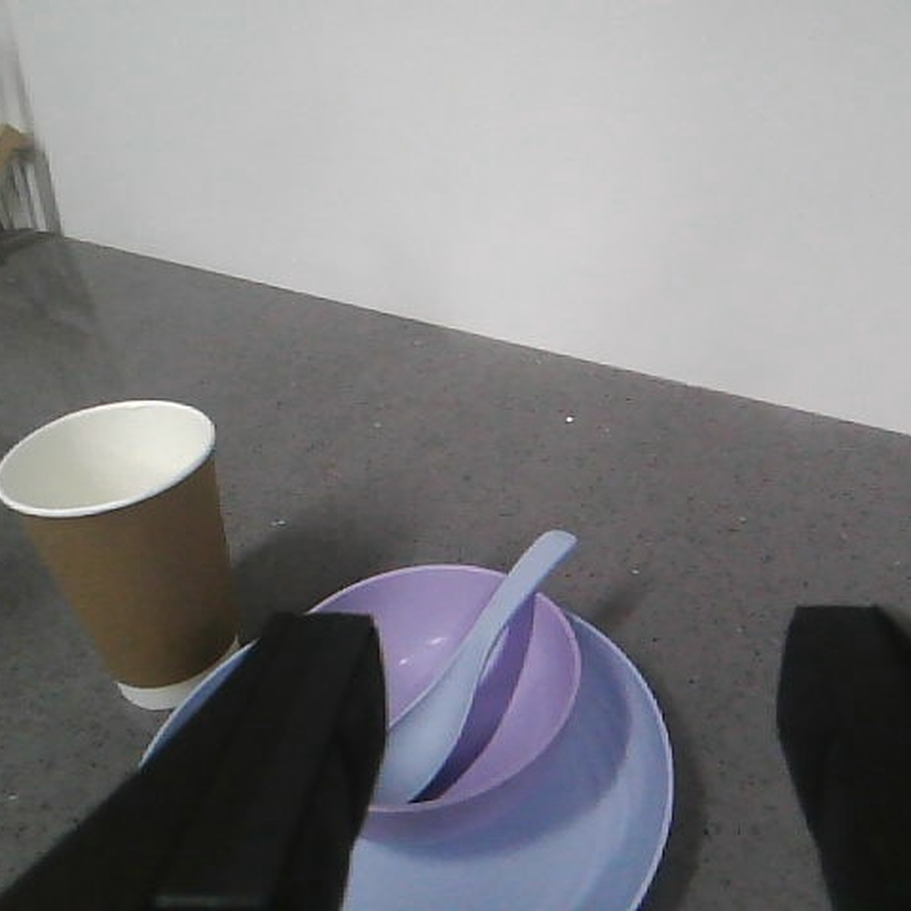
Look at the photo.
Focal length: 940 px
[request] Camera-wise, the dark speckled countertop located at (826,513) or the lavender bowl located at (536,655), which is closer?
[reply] The lavender bowl.
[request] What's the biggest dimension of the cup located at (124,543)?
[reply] Approx. 13.8 cm.
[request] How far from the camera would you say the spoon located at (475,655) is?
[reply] Approx. 42.8 cm.
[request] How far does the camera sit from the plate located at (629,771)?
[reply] Approx. 41.3 cm.
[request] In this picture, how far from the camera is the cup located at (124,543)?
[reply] Approx. 39.9 cm.
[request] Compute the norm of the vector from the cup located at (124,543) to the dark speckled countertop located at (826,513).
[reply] Approx. 39.2 cm.
